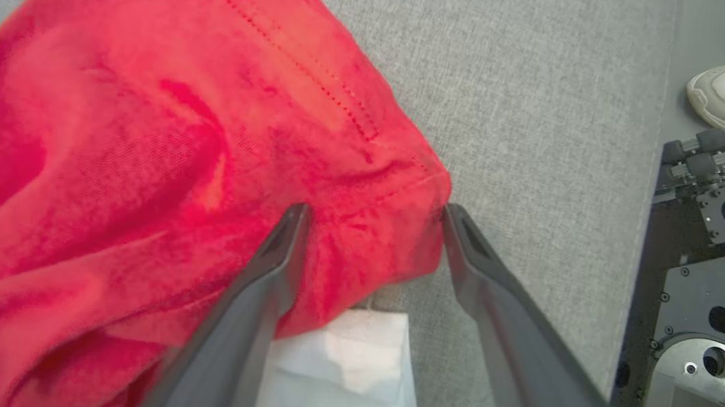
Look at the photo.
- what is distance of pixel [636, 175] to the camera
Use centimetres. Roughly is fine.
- 13 cm.
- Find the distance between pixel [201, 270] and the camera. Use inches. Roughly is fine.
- 4 in.
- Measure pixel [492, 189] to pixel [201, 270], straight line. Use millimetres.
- 102 mm.
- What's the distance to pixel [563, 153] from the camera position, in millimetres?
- 128 mm.
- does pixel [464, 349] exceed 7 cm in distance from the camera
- Yes.
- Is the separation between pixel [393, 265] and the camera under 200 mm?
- Yes.
